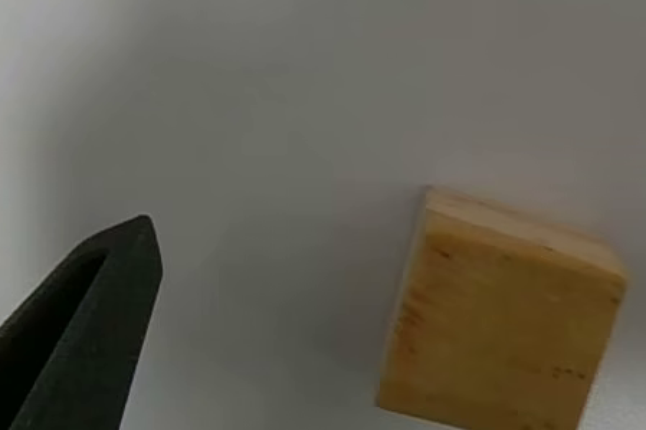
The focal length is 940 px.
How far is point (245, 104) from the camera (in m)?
0.13
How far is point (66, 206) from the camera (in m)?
0.13
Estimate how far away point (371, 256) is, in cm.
13.6
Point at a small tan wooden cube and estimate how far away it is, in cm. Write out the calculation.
Location: (502, 322)
Edges: (399, 296), (606, 347)
Apparent size = √((606 - 399)² + (347 - 296)²) = 213 px
Real size ≈ 2.6 cm
Depth = focal length · real size / apparent size = 940 · 2.6 / 213 = 11.5 cm
